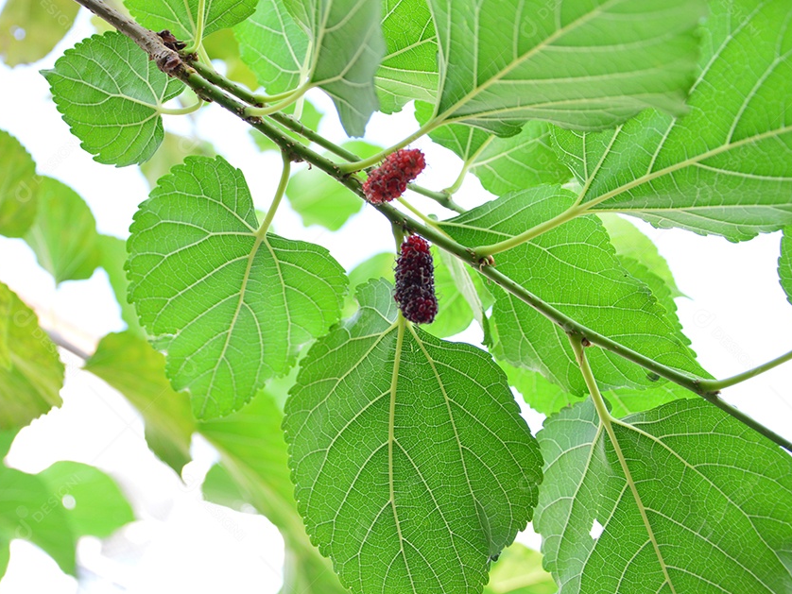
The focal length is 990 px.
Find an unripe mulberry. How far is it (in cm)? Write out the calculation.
Location: (416, 280)
Edges: (412, 235), (419, 323)
Span in the image = sqrt((419 - 412)^2 + (323 - 235)^2) = 88 px
Actual span: about 2.6 cm
Distance from the camera = focal length * actual span / span in the image = 990 * 2.6 / 88 = 29.2 cm
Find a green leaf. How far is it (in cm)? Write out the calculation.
Location: (556, 30)
Edges: (434, 18), (697, 40)
Span in the image = sqrt((697 - 434)^2 + (40 - 18)^2) = 264 px
Actual span: about 6.5 cm
Distance from the camera = focal length * actual span / span in the image = 990 * 6.5 / 264 = 24.4 cm
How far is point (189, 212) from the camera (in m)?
0.31
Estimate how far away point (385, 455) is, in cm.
31.8
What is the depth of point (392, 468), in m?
0.32
